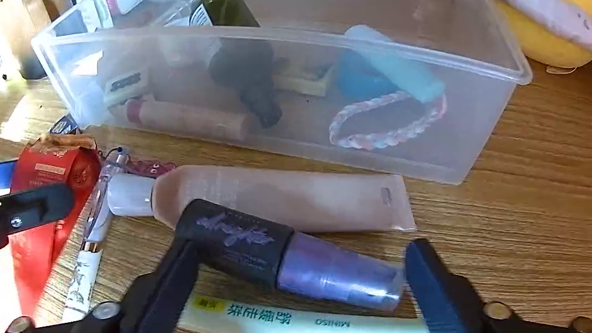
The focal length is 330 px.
Operator: If pixel rows were numbered from the bottom of the photo upward, which of the purple bottle at [295, 260] or the pale tube would sit on a higher-numbered row? Return JSON.
Robot: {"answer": "the purple bottle"}
Operator: Sorting the pale tube and the purple bottle at [295, 260] by pixel row counted from the top, smallest first, which ends up first in the list: the purple bottle at [295, 260] or the pale tube? Return JSON.
Robot: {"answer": "the purple bottle"}
